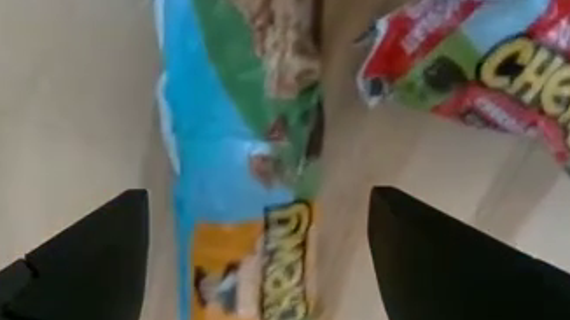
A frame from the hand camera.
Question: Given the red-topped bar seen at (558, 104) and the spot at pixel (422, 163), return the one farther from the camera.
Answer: spot at pixel (422, 163)

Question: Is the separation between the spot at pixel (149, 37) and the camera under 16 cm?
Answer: Yes

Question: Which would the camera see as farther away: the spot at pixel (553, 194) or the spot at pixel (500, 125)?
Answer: spot at pixel (553, 194)

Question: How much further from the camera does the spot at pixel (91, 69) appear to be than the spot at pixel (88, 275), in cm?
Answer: 4.7

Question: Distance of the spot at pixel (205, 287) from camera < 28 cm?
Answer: Yes

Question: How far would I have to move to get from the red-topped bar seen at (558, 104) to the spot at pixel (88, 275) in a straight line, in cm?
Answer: 9.0

